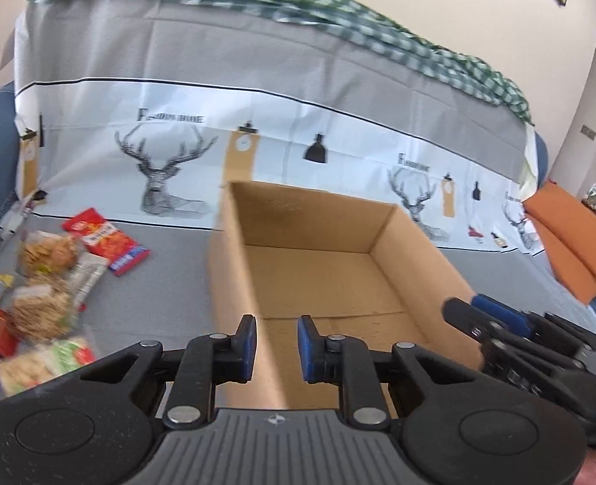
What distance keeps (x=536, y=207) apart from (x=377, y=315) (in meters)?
1.082

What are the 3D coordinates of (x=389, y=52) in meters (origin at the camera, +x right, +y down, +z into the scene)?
(0.219, -0.438, 0.616)

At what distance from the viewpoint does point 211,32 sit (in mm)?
472

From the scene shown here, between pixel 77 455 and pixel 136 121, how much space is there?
56.2 cm

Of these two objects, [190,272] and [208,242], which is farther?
[208,242]

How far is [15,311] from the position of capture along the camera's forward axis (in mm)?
210

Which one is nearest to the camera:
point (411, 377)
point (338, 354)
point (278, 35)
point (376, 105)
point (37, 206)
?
point (411, 377)

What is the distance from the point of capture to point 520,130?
956mm

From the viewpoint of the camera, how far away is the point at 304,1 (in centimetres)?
49.6

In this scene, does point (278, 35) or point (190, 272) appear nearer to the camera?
point (190, 272)

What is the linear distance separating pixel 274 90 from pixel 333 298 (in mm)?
404

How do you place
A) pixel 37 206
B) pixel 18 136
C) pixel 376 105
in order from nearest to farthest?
pixel 18 136 → pixel 37 206 → pixel 376 105

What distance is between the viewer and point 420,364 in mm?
84

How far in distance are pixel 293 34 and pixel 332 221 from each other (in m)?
0.389

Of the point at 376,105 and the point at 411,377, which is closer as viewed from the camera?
the point at 411,377

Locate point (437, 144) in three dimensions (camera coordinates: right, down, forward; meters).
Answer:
(0.385, -0.266, 0.778)

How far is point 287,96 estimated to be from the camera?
0.572 meters

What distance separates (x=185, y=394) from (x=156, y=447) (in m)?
0.017

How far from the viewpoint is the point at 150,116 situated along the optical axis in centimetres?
48.6

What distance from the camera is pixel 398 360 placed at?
0.285 ft

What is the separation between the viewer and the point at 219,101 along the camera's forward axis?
52.3 cm

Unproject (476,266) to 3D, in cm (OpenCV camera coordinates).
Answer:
(44.3, 5.9, 69.3)

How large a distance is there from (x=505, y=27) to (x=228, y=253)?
1.296 metres
